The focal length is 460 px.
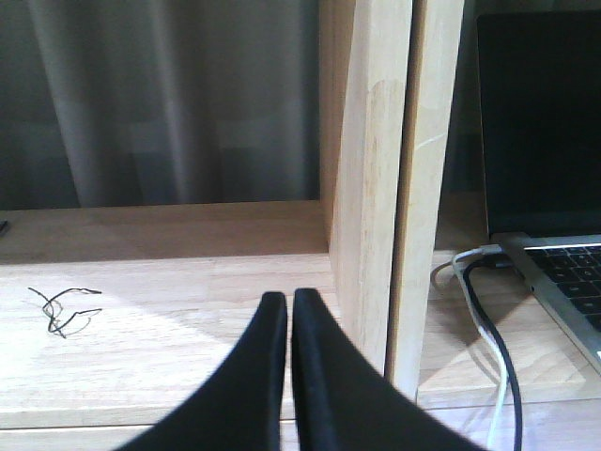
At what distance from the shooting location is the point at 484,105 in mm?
461

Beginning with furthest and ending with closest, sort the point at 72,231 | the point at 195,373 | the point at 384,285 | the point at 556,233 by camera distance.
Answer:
1. the point at 72,231
2. the point at 556,233
3. the point at 195,373
4. the point at 384,285

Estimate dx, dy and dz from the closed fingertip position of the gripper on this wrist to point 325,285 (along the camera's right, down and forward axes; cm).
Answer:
(3.0, 4.0, 28.5)

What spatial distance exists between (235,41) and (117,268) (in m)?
0.302

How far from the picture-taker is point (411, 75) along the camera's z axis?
8.79 inches

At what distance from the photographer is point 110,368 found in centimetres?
32.7

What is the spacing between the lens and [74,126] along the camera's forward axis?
0.591 metres

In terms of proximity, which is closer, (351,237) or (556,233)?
(351,237)

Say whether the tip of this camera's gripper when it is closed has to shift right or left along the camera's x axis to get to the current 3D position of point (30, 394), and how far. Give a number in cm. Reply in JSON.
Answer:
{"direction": "left", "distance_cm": 17.2}

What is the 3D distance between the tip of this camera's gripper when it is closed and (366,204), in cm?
13.2

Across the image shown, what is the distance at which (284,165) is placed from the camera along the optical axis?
632 millimetres

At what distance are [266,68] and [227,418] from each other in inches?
21.83

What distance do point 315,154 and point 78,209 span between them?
1.002 feet

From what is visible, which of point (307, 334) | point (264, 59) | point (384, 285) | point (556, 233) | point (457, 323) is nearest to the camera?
point (307, 334)

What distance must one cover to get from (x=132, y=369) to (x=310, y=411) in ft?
0.942

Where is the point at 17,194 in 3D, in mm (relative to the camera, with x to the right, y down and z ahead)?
(-368, -13, 630)

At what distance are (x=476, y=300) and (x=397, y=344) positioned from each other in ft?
0.362

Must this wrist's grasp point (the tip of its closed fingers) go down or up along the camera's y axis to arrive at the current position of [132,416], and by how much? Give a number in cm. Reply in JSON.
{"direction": "down", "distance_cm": 10.6}

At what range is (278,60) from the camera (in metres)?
0.577

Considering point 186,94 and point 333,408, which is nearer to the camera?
point 333,408

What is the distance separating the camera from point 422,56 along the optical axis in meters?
0.214

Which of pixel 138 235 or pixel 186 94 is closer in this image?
pixel 138 235

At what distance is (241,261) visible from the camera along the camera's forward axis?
0.445 m

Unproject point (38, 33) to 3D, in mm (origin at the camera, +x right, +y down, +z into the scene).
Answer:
(-290, -197, 537)

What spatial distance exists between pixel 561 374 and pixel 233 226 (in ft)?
1.068

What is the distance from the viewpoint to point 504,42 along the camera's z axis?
0.461 m

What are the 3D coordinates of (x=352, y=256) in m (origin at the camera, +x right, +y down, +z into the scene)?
(0.039, 0.032, 0.289)
